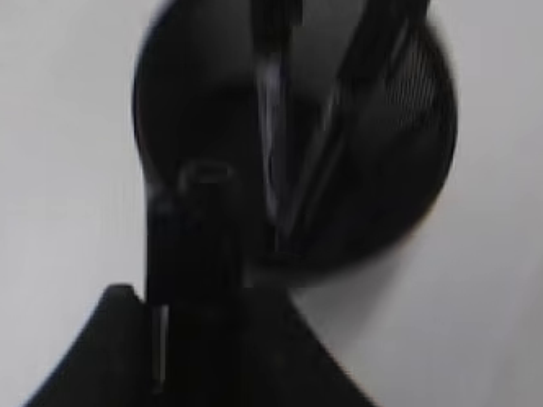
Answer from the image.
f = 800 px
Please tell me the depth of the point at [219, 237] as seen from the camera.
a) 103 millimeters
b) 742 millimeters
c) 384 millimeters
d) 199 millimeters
a

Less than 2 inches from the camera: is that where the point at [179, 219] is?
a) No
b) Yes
a

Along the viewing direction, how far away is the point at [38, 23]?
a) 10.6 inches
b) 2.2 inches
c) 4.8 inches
a

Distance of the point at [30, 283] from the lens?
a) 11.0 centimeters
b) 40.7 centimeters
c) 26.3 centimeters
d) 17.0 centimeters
c

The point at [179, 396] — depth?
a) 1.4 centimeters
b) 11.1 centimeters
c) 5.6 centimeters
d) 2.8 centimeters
b

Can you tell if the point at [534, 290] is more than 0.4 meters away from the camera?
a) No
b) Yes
a

